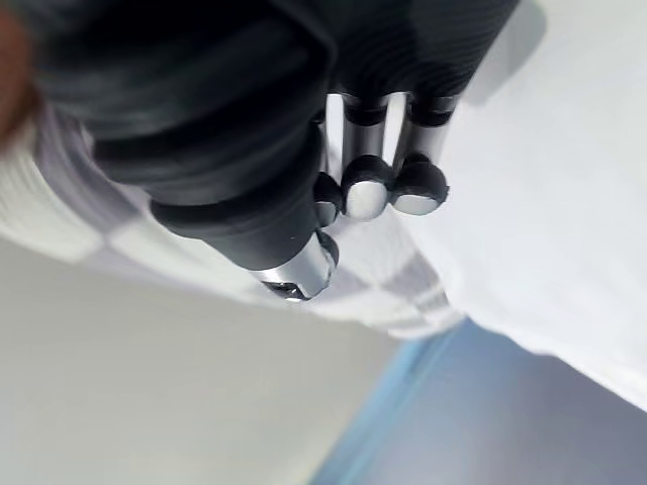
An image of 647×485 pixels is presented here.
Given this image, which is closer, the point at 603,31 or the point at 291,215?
the point at 291,215

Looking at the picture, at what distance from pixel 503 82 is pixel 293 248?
0.453ft

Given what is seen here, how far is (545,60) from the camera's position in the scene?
0.413 ft

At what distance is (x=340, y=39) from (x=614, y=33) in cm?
11.4

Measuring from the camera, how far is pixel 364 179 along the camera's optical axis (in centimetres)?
10.6

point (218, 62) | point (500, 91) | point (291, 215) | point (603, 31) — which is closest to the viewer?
point (218, 62)

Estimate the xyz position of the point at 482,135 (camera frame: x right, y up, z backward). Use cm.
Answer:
(9.8, 6.9, -17.9)

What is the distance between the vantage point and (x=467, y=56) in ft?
0.257

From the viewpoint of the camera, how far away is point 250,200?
6.2cm

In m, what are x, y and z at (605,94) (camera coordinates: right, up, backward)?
(0.121, 0.066, -0.124)

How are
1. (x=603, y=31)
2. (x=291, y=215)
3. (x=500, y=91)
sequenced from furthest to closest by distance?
(x=500, y=91) → (x=603, y=31) → (x=291, y=215)

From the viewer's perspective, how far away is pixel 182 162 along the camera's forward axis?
0.051 m

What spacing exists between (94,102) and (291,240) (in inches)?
1.88

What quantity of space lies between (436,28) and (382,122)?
46mm

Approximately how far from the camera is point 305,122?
0.201 feet

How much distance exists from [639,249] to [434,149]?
18.0cm

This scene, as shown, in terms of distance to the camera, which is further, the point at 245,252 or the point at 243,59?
the point at 245,252

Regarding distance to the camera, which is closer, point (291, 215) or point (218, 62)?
point (218, 62)

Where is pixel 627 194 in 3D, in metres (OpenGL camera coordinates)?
(0.168, 0.032, -0.162)

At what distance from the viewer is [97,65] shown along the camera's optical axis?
0.040 meters

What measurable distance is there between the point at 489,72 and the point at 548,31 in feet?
0.096

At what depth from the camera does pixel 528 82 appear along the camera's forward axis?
0.138 m

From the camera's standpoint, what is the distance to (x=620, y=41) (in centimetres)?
10.5
